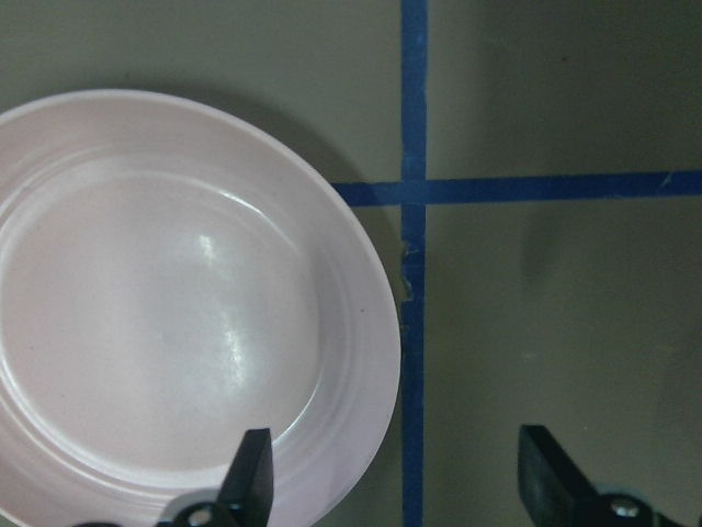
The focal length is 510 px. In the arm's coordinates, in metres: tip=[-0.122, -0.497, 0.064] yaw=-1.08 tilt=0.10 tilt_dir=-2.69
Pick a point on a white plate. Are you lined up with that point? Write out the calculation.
White plate: pixel (195, 296)
Spot straight below the gripper: (385, 378)
Gap right in the image: about -0.080 m
Gap up in the image: about 0.033 m
Image right, in the arm's axes = (cos(yaw), sin(yaw)) = (cos(-1.08), sin(-1.08)) = (0.471, -0.882)
Image up, in the arm's axes = (-sin(yaw), cos(yaw)) = (0.882, 0.471)
Move = gap right * image right + gap up * image up = -0.080 * (0.471, -0.882) + 0.033 * (0.882, 0.471) = (-0.009, 0.086) m
Goal = tip + move = (-0.122, -0.497) + (-0.009, 0.086) = (-0.131, -0.411) m
Length of the move = sqrt((-0.009)^2 + 0.086^2) = 0.086 m
Lined up (within 0.02 m)? 0.086 >= 0.02, so no
